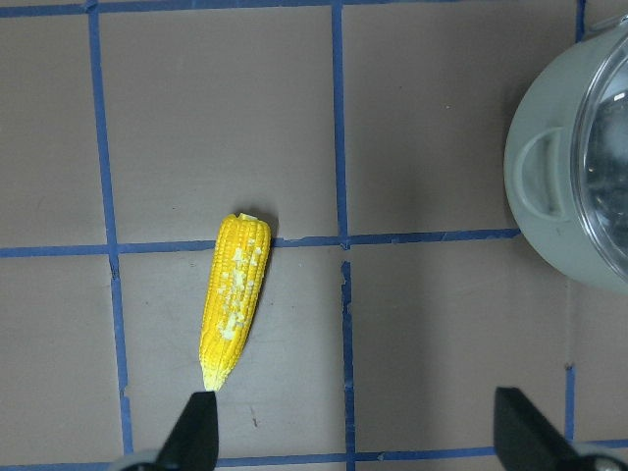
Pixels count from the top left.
- sideways offset of the lid near column 601, row 166 from fingertips (centimetres): right 25.3
- sideways offset of the corn near column 242, row 244 from fingertips (centimetres): left 8.3
- TCP advance needed to reach the lid near column 601, row 166 (centimetres): 28.1
- fingertips to the corn near column 242, row 244 along approach axis (centimetres): 26.7
- Vertical direction from the gripper axis to the lid near column 601, row 166 in wrist view: up
